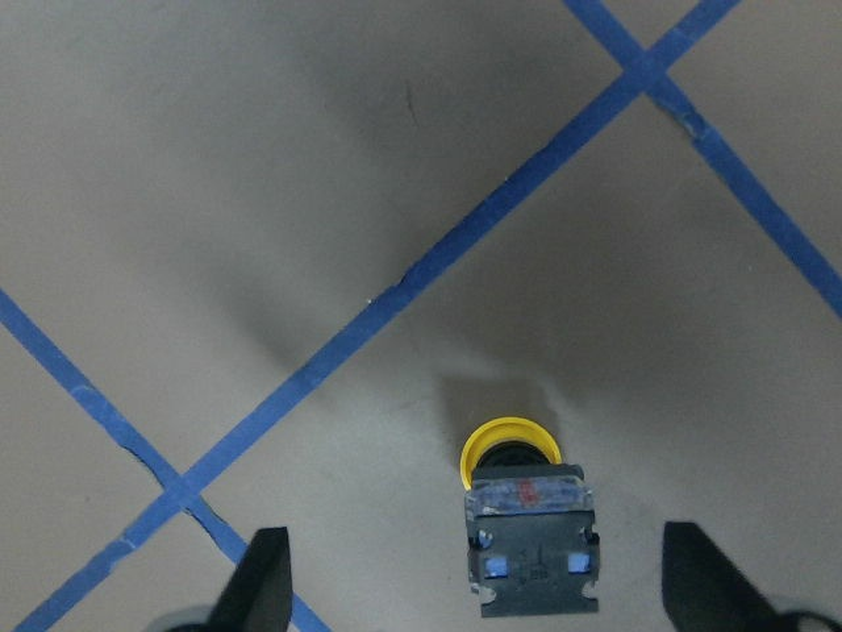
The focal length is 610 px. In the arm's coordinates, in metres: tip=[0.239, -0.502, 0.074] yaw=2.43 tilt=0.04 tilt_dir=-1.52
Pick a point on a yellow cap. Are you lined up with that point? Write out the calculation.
Yellow cap: pixel (497, 431)
Spot straight below the gripper: (470, 518)
Offset right in the image ≈ 0.013 m
Offset up in the image ≈ 0.008 m
Image right, in the arm's axes = (cos(yaw), sin(yaw)) = (cos(2.43), sin(2.43)) = (-0.757, 0.653)
Image up, in the arm's axes = (-sin(yaw), cos(yaw)) = (-0.653, -0.757)
Move = offset right × image right + offset up × image up = 0.013 × (-0.757, 0.653) + 0.008 × (-0.653, -0.757) = (-0.015, 0.002) m
Goal = tip + move = (0.239, -0.502) + (-0.015, 0.002) = (0.224, -0.500) m
Distance to move = √((-0.015)² + 0.002²) = 0.015 m
Lined up (within 0.02 m)? 0.015 < 0.02, so yes
